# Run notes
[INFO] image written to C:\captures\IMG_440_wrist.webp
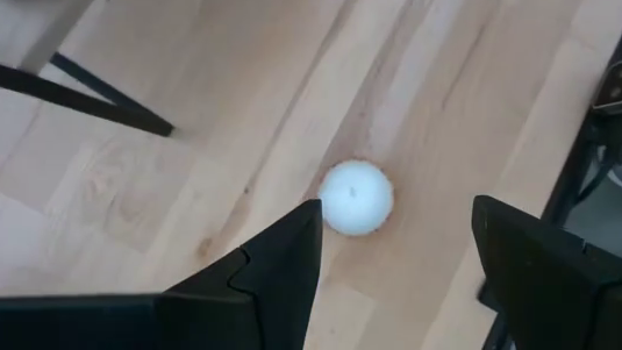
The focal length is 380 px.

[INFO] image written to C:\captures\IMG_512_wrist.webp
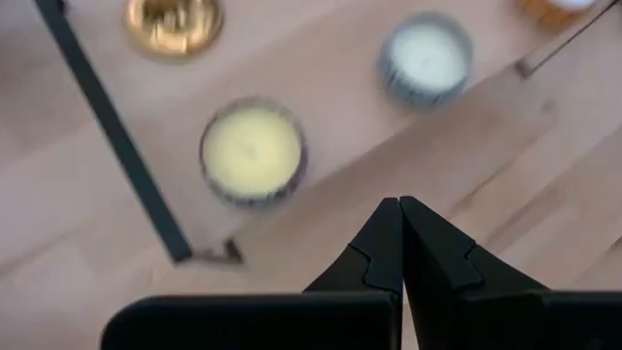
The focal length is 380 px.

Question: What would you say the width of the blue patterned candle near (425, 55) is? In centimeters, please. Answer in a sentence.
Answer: For the blue patterned candle near (425, 55), the width is 6.4 centimeters.

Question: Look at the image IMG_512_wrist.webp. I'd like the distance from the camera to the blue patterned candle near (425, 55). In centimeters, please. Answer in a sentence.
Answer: The blue patterned candle near (425, 55) has a depth from the camera of 25.4 centimeters.

